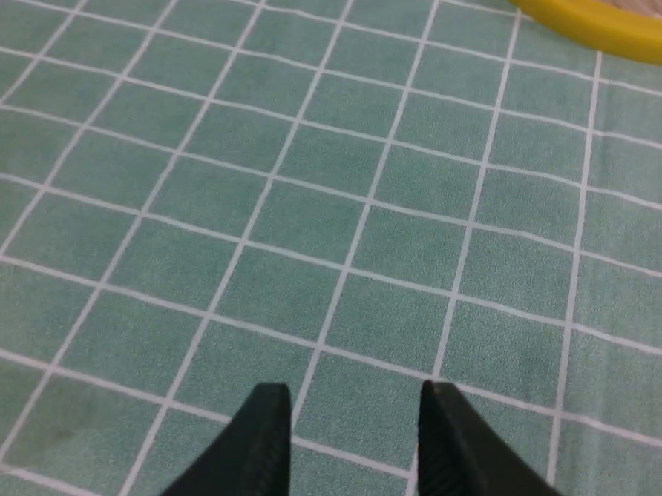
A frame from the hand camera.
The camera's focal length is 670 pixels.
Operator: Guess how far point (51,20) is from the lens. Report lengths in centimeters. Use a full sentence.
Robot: Measured from the camera, point (51,20) is 38.9 centimetres away.
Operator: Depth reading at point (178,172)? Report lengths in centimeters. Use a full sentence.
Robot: Judging by eye, point (178,172) is 32.8 centimetres from the camera.
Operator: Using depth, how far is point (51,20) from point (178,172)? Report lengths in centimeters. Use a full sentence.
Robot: The 3D distance between point (51,20) and point (178,172) comes to 14.2 centimetres.
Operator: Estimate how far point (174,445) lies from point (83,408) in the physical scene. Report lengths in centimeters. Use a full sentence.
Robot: The vector from point (83,408) to point (174,445) has a length of 3.9 centimetres.
